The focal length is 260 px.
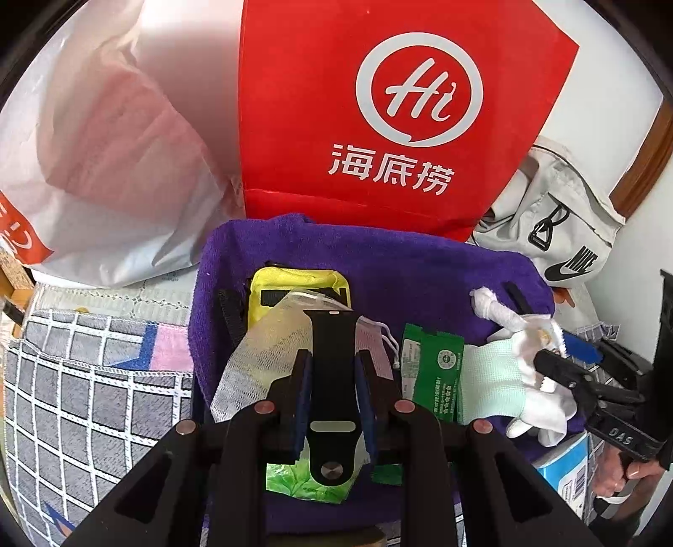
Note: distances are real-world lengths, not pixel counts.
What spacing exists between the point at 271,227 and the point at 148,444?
18.5 cm

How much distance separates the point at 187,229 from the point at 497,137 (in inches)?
9.67

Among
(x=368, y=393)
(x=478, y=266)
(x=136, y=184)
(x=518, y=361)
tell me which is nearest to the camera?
(x=368, y=393)

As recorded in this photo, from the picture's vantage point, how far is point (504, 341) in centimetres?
17.9

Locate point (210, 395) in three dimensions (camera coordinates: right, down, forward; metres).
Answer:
(-0.068, 0.058, 0.126)

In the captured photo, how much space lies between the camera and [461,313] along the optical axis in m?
0.223

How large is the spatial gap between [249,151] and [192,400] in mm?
165

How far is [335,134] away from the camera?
14.7 cm

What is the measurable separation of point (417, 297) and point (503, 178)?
0.135 meters

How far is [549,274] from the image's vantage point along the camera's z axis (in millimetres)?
255

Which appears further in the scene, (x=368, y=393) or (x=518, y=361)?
(x=518, y=361)

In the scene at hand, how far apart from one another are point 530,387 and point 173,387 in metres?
0.261

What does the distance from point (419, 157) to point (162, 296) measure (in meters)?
0.225

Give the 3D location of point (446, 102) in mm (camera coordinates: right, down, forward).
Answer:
(73, -121, 120)

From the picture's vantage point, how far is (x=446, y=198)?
7.58 inches

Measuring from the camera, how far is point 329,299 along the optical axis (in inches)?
6.64

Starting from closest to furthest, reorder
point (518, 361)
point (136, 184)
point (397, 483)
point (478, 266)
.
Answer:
1. point (136, 184)
2. point (397, 483)
3. point (518, 361)
4. point (478, 266)

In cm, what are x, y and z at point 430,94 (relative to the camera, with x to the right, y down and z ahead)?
(6.1, -12.2, 11.7)

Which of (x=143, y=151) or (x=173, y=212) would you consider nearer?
(x=143, y=151)

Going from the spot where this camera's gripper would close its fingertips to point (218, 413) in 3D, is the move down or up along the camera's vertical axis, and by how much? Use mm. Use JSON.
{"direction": "down", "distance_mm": 25}

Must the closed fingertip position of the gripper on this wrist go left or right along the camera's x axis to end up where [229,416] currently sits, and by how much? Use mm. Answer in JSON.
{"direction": "left", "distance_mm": 50}

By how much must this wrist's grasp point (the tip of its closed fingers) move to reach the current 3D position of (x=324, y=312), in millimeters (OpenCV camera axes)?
(-4, -24, 9)

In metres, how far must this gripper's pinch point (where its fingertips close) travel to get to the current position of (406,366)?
0.079

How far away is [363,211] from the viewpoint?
0.207 m

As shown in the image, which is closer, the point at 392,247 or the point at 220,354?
the point at 220,354

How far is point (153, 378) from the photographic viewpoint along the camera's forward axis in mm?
146

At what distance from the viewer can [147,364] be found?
0.149m
